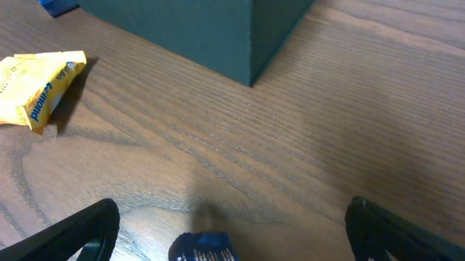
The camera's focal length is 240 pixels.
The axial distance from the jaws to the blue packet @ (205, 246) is 1.2 cm.
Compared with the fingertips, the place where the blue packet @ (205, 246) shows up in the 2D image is lower.
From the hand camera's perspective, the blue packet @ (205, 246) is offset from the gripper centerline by 3.3 cm down.
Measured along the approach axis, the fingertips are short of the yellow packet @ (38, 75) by 10.3 cm.
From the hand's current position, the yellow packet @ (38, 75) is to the left.
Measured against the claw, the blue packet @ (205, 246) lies left.
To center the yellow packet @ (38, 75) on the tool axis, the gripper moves 14.5 cm left and 3.5 cm up.
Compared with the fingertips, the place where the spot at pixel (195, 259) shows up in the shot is lower.
